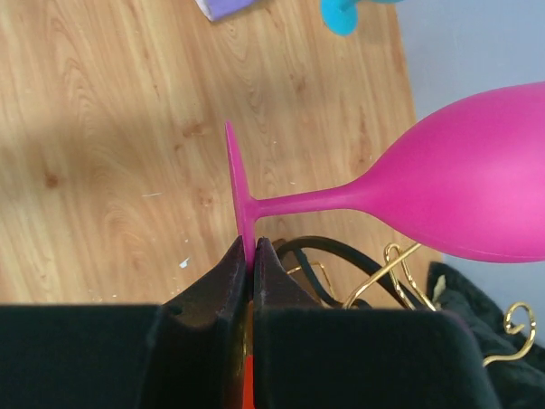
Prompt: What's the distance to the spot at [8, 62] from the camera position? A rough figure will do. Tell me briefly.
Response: Roughly 14 inches.

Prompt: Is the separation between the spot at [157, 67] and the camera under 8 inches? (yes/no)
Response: No

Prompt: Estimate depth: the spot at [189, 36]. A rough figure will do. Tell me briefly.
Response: The depth is 17 inches.

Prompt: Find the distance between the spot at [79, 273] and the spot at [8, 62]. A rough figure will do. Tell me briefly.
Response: That's roughly 9 inches.

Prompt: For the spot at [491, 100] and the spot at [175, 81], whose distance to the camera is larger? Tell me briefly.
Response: That's the spot at [175, 81].

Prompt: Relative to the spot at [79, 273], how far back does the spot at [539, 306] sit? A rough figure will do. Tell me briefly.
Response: Approximately 7 inches.

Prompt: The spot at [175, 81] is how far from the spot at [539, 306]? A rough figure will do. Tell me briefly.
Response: I get 25 inches.

